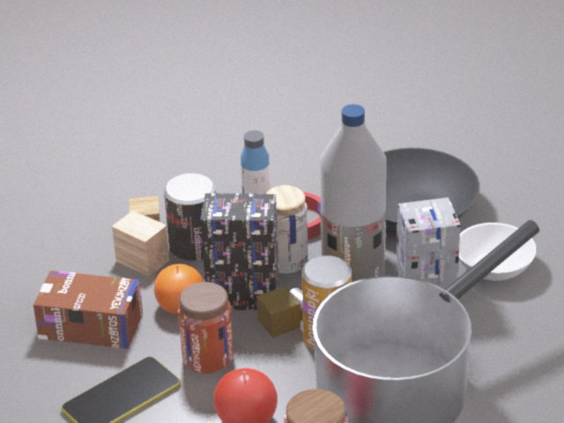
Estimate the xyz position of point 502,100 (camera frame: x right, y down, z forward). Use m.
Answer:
(0.367, -0.185, 2.625)

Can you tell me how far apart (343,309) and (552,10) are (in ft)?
3.301

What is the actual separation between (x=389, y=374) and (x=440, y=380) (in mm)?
157

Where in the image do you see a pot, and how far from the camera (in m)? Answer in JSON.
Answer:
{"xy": [402, 343], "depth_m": 2.141}

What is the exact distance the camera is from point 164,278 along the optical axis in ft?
7.148

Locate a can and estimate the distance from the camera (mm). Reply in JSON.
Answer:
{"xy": [186, 214], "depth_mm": 2247}

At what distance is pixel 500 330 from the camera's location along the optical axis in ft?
7.097

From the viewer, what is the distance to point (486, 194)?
2.415 m

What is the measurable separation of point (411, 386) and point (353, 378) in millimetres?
72

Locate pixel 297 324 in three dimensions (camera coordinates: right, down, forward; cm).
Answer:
(2.1, 15.6, 217.0)

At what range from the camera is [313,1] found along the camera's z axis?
9.544 feet

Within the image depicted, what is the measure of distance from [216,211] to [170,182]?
0.535 ft

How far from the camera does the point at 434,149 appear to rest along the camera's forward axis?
2.515m

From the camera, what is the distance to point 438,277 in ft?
7.166

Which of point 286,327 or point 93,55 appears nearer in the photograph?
point 286,327

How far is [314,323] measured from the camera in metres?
2.009

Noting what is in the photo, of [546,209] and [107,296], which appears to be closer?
[107,296]

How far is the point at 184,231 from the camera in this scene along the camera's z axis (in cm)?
226.6

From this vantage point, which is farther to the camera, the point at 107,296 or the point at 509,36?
the point at 509,36
